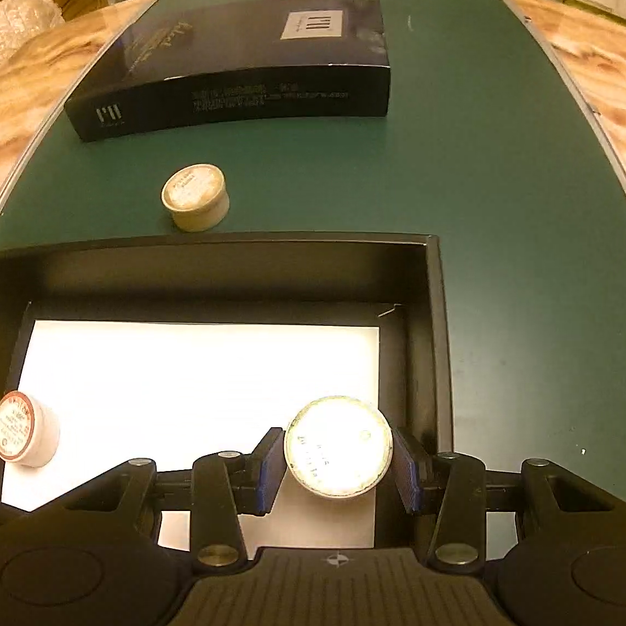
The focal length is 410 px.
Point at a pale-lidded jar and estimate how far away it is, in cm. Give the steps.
Location: (338, 444)
Endpoints: (339, 395), (339, 499)
Size in the image = 499 - 395 = 104 px
True size ~ 3.5 cm
Distance = focal length * true size / size in the image = 410 * 3.5 / 104 = 13.8 cm
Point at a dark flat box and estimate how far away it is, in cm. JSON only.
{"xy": [243, 66], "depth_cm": 25.4}
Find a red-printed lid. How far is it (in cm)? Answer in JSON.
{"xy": [21, 428], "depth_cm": 17.3}
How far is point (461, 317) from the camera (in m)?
0.228
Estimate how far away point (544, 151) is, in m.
0.286
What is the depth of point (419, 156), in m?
0.278
